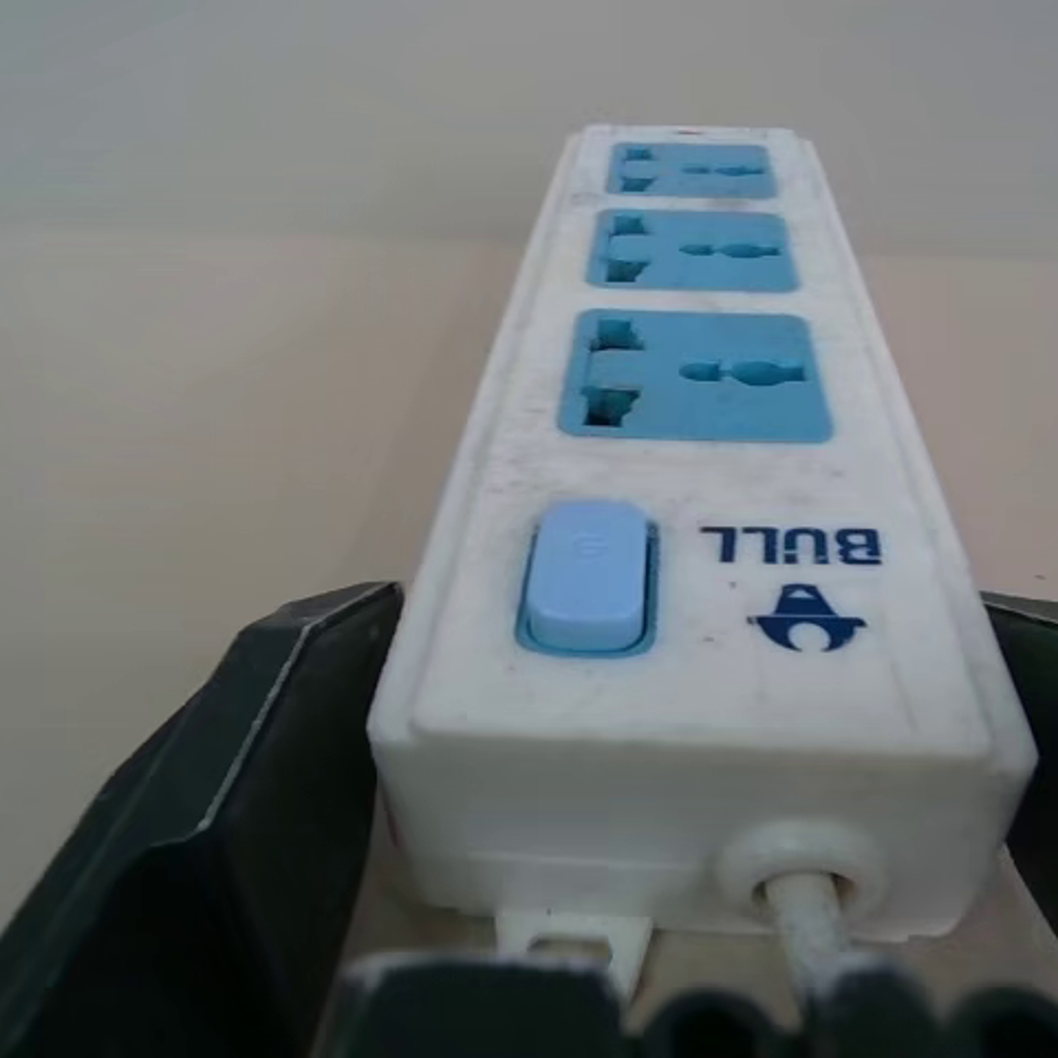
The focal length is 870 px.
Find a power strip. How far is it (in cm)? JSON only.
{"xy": [693, 671], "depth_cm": 7.4}
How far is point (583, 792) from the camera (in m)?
0.073
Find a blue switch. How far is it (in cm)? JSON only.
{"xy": [587, 605], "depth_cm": 7.5}
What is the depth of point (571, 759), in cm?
7.1
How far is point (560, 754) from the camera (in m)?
0.070
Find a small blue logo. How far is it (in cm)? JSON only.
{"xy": [801, 605], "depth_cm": 7.9}
